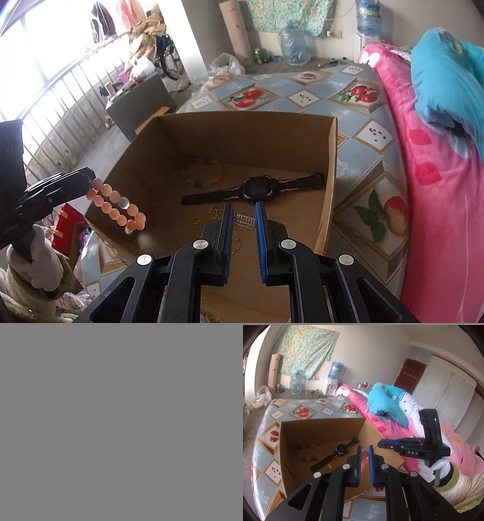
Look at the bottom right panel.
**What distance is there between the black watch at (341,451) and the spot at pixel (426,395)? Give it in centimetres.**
276.5

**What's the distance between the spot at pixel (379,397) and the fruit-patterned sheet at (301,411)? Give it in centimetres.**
46.7

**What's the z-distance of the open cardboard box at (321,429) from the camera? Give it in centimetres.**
27.3

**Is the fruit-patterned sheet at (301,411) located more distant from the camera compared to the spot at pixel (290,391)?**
Nope.

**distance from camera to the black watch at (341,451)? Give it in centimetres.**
31.7

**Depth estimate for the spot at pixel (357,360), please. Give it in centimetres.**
182.1

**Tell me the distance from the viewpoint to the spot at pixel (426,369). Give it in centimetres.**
189.8

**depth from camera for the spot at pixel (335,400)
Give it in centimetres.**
63.0

